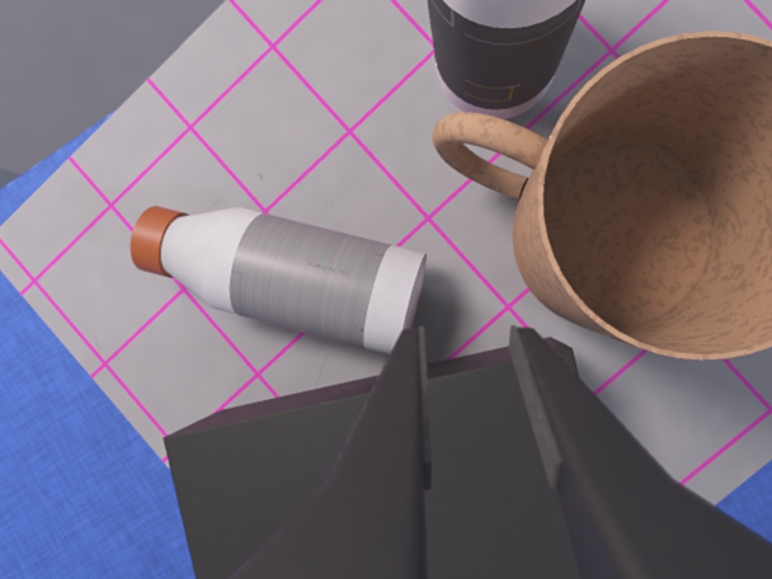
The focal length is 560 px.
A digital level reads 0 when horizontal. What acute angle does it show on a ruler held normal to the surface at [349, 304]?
78°
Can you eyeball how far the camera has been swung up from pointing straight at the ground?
8°
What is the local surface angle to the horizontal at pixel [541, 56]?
90°
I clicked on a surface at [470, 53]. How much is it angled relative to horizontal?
90°
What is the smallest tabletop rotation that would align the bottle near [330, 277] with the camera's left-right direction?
14°
